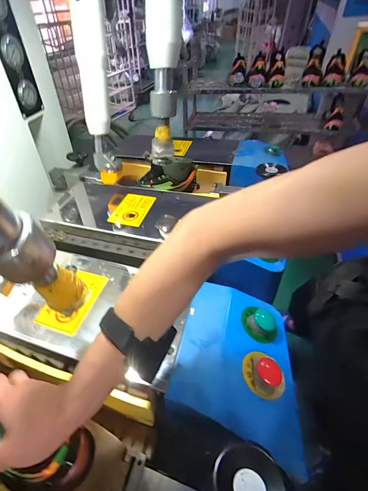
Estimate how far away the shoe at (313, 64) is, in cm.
143.6
